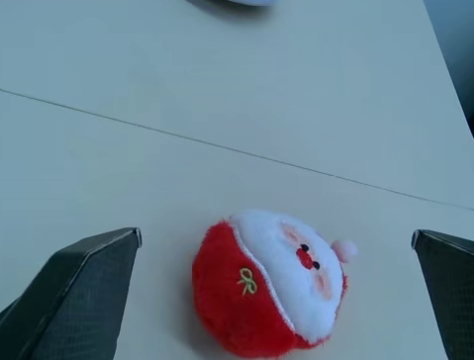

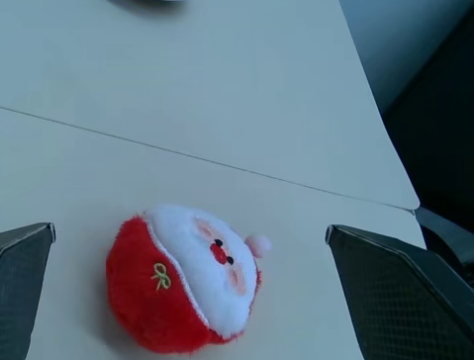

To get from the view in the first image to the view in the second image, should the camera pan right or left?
right
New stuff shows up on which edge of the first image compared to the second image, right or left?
left
